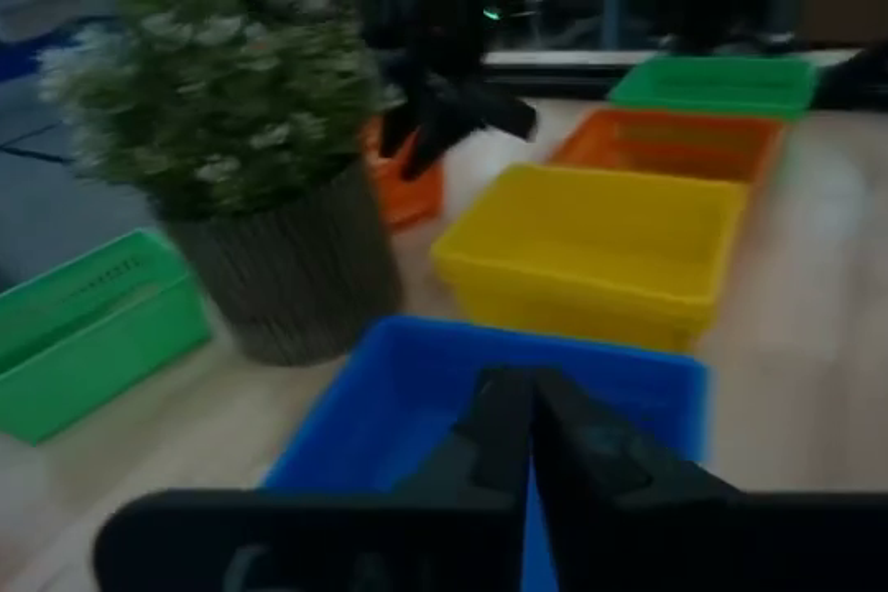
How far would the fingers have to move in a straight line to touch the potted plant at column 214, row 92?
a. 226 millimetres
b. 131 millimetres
a

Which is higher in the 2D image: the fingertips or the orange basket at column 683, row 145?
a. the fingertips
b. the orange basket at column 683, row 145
b

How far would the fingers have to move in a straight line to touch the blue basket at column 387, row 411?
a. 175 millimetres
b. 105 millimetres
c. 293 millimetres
a

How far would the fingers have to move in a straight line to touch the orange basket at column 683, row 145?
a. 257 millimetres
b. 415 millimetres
b

